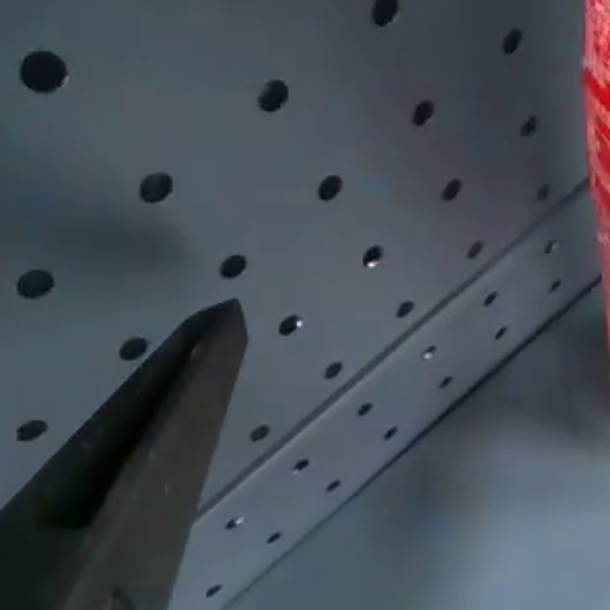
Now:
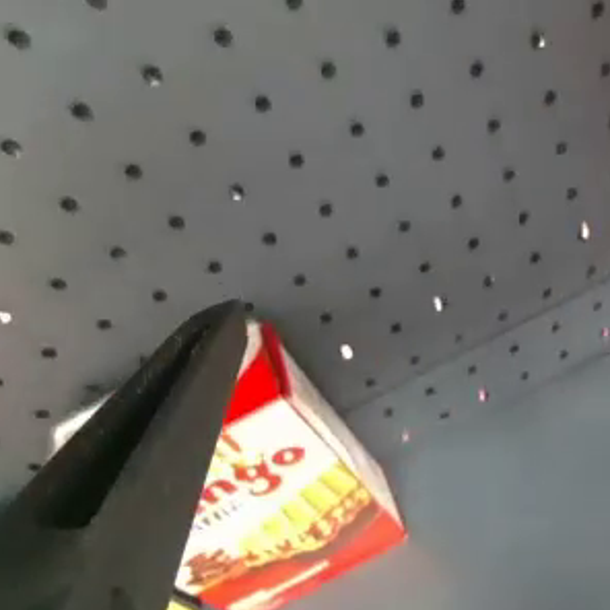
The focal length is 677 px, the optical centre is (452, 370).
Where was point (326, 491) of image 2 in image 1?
out of view
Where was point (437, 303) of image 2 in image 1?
hidden
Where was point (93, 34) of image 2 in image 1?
out of view
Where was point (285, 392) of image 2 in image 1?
out of view
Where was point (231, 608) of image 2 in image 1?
out of view
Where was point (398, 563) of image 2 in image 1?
out of view
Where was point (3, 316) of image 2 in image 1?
out of view
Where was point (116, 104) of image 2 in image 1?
out of view
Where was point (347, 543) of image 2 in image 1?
out of view
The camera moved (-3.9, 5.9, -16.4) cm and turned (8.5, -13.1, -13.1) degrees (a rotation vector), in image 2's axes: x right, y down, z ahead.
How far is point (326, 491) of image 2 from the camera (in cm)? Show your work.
Same point in image 1: out of view, so can't triangulate
Depth ~ 30.8 cm
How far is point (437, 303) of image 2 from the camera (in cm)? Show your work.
Same point in image 1: hidden, so can't triangulate
Depth ~ 32.3 cm
